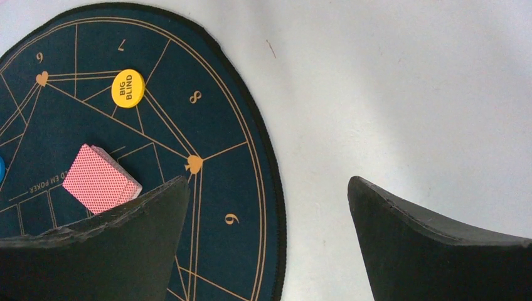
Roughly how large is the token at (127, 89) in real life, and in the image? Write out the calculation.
Actual size ≈ 4.9 cm
Edges: (122, 106), (134, 70)
Apparent size = √((134 − 122)² + (106 − 70)²) = 38 px
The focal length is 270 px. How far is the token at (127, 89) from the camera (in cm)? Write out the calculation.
Distance = focal length × actual size ÷ apparent size = 270 × 4.9 ÷ 38 = 34.8 cm
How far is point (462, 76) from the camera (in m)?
0.24
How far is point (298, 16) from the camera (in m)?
0.30
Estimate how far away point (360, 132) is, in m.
0.27
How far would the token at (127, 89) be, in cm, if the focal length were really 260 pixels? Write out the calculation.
Distance = focal length × actual size ÷ apparent size = 260 × 4.9 ÷ 38 = 33.5 cm
